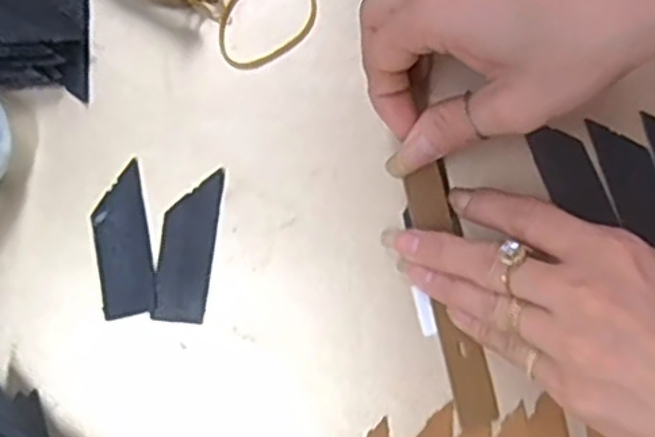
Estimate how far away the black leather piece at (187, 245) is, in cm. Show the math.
Opposite edges: (216, 170), (193, 324)
True size: about 6.7 cm
Size in the image = sqrt((216 - 193)^2 + (324 - 170)^2) = 156 px
Focal length: about 760 px
Depth = focal length * true size / size in the image = 760 * 6.7 / 156 = 32.6 cm
